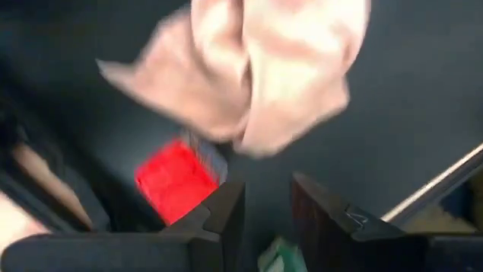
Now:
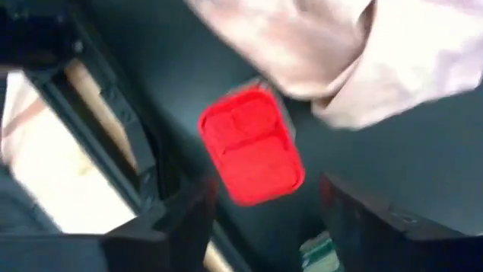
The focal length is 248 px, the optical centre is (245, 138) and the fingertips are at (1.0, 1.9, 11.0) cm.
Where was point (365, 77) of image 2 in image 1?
[260, 117]
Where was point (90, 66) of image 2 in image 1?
[37, 149]
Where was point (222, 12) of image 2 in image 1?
[143, 87]
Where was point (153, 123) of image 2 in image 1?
[105, 186]
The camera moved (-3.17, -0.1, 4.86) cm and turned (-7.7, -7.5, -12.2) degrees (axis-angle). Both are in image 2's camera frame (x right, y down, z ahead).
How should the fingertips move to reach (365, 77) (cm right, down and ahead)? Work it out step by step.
In image 1: (260, 117)
Lens distortion: small
With the camera's turn undone = (260, 117) rotated by (7.7, 7.5, 12.2) degrees = (301, 90)
Disparity in x = 301 - 365 = -64 px
Pixels from centre = 301 - 245 = 56 px
Depth = (focal length × move right - pixels from centre × move ahead) / disparity = (248 × (-3.17) - 56 × 4.86) / (-64) = (-786.16 - 272.16) / (-64) = -1058.32 / (-64) = 16.5 cm
Right of the camera = (x - centre x) × depth / focal length = (365 - 245) × 16.5 / 248 = 8.0 cm
Down from the camera = (y - centre y) × depth / focal length = (77 - 138) × 16.5 / 248 = -4.1 cm
Offset = (right, down, depth) - fingertips = (8.0, -4.1, 16.5) - (1.0, 1.9, 11.0) = (7.0, -6.0, 5.5) cm
Between the fingers? no
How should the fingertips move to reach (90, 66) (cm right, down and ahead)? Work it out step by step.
In image 1: (37, 149)
Lens distortion: small
With the camera's turn undone = (37, 149) rotated by (7.7, 7.5, 12.2) degrees = (90, 79)
Disparity in y = 79 - 66 = 13 px
Pixels from centre = 79 - 138 = -59 px
Depth = (focal length × move down - pixels from centre × move ahead) / disparity = (248 × (-0.1) - (-59) × 4.86) / 13 = (-24.8 - (-286.74)) / 13 = 261.94 / 13 = 20.1 cm
Right of the camera ≈ -12.7 cm
Down from the camera ≈ -5.9 cm
Offset = (right, down, depth) - fingertips = (-12.7, -5.9, 20.1) - (1.0, 1.9, 11.0) = (-13.7, -7.8, 9.1) cm
Between the fingers? no
